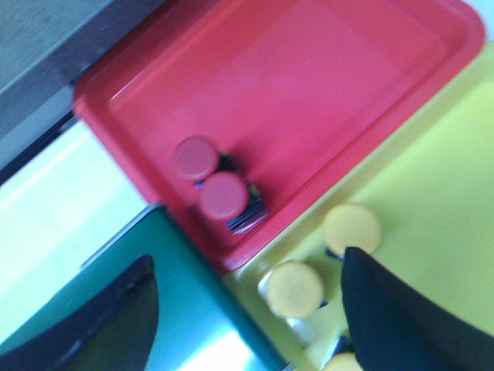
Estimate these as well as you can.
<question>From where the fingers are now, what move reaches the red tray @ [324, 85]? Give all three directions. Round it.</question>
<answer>The red tray @ [324, 85] is 7 centimetres to the right, 2 centimetres up and 28 centimetres forward.</answer>
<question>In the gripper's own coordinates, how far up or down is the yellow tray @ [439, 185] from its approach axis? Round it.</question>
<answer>The TCP, moving up or down in the gripper frame to center on the yellow tray @ [439, 185], needs to go 5 centimetres down.</answer>
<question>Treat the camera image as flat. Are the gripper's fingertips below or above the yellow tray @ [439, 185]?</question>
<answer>In the camera image, the gripper's fingertips are below the yellow tray @ [439, 185].</answer>
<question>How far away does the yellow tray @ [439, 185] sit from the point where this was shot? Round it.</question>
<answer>Roughly 32 centimetres from the viewpoint.</answer>
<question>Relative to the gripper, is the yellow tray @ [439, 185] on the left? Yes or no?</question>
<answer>No.</answer>
